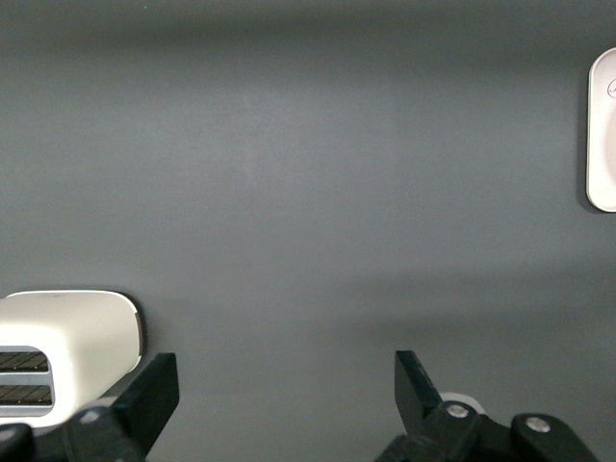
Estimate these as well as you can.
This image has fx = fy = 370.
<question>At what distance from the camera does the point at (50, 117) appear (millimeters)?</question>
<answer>about 560 mm</answer>
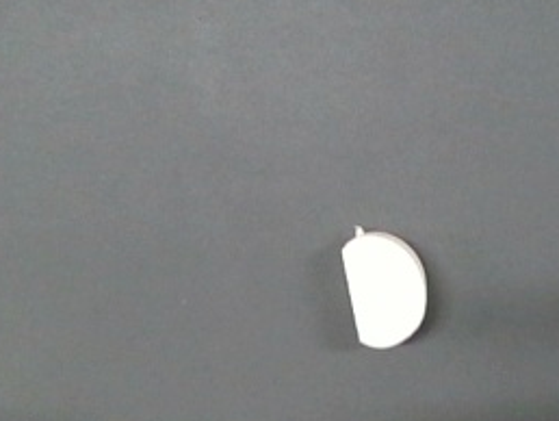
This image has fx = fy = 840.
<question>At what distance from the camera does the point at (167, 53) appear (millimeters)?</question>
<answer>about 495 mm</answer>
